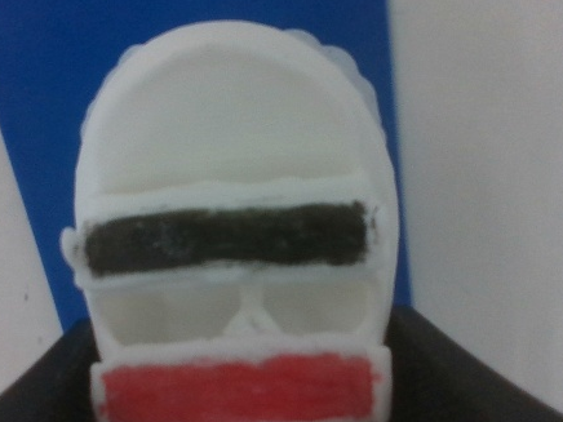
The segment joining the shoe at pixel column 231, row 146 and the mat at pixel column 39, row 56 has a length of 69 millimetres.
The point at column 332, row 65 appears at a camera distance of 149 millimetres.
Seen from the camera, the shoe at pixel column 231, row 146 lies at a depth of 102 millimetres.
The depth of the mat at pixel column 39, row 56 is 141 millimetres.
